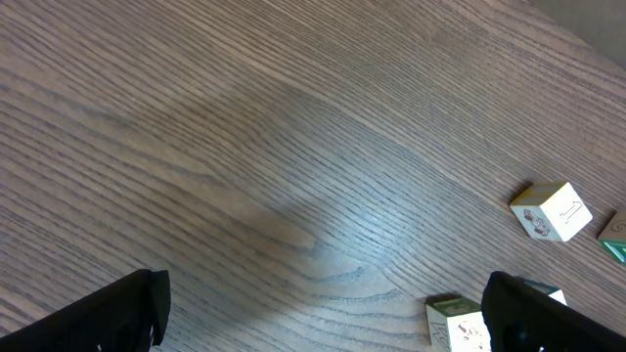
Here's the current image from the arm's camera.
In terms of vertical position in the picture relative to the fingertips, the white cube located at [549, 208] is further up.
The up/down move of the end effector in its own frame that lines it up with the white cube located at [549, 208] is 41 mm down.
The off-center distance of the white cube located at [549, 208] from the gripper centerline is 159 mm to the right.
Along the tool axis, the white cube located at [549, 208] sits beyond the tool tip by 112 mm.
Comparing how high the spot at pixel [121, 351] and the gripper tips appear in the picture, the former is lower.
